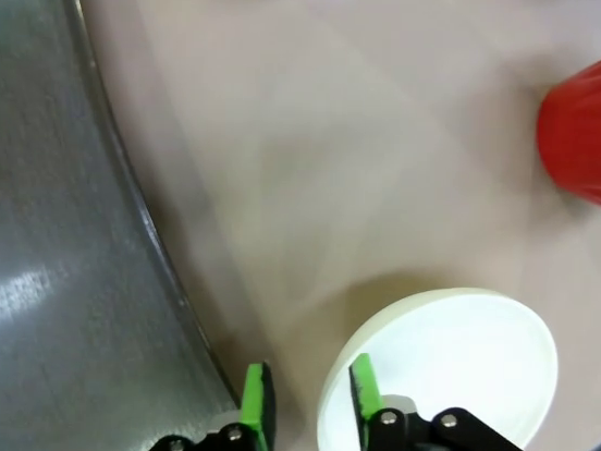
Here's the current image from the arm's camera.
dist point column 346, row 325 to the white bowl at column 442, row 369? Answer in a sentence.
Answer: The Euclidean distance from point column 346, row 325 to the white bowl at column 442, row 369 measures 0.052 meters.
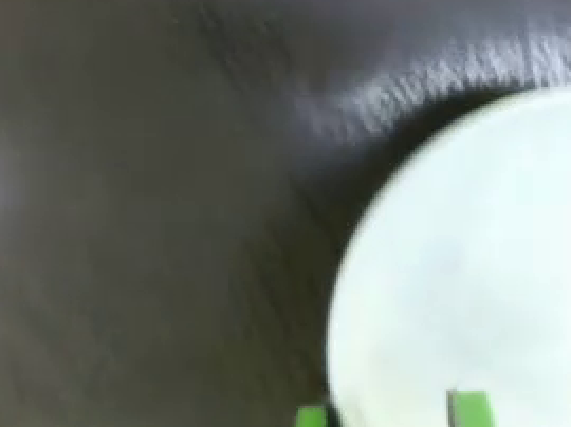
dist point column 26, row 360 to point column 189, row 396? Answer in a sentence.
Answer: The Euclidean distance from point column 26, row 360 to point column 189, row 396 measures 0.047 meters.
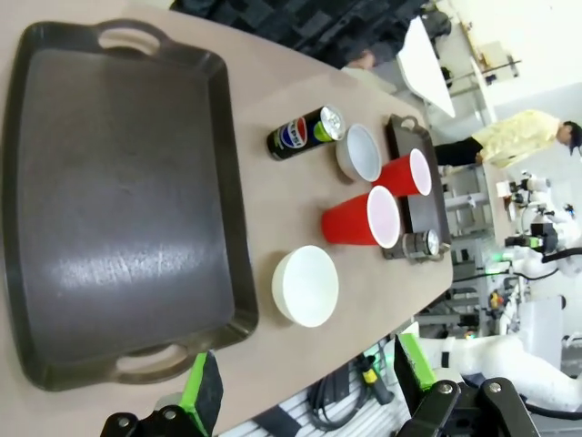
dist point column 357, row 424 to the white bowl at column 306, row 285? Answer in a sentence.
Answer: The Euclidean distance from point column 357, row 424 to the white bowl at column 306, row 285 measures 0.705 meters.
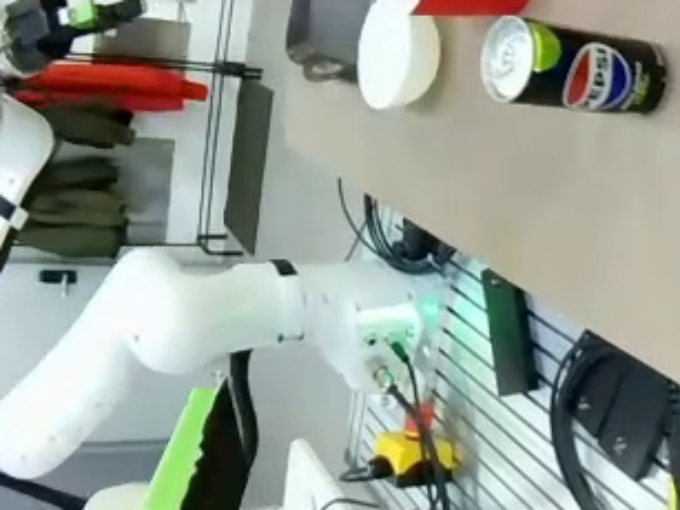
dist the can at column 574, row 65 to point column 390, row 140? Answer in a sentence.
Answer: The Euclidean distance from the can at column 574, row 65 to point column 390, row 140 measures 0.418 meters.
